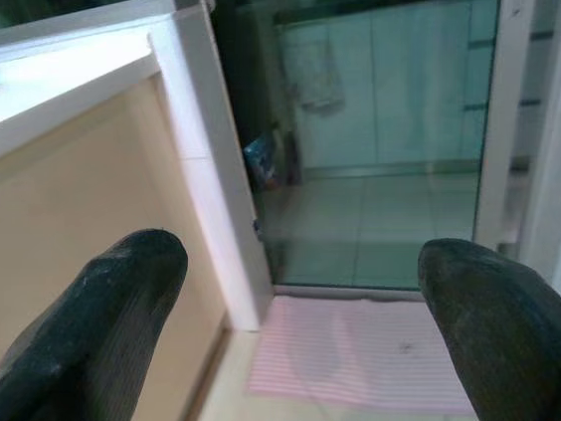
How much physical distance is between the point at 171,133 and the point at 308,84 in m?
0.365

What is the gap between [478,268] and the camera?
0.265ft

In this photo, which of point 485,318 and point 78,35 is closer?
point 485,318

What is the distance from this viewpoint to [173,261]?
0.092m

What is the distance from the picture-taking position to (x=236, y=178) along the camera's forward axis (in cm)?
94.3

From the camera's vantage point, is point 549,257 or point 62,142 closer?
point 62,142

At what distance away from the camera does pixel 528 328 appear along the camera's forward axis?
6.7 cm

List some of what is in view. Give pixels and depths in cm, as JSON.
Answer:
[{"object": "pink striped mat", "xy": [365, 356], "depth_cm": 97.8}]

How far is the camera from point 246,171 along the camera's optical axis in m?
1.067

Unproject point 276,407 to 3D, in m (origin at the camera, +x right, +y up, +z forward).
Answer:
(-0.011, -0.447, 0.907)

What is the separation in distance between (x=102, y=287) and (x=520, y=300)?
7.3cm

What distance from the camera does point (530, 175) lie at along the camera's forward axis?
0.852m

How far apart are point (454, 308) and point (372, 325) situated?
102.2cm

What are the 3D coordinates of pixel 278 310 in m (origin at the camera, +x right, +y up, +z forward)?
(-0.008, -0.287, 1.156)

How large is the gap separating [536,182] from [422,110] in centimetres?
28.3

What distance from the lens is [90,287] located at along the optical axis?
70mm

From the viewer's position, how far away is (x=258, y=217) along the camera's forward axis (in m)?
1.138

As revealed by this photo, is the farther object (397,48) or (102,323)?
(397,48)
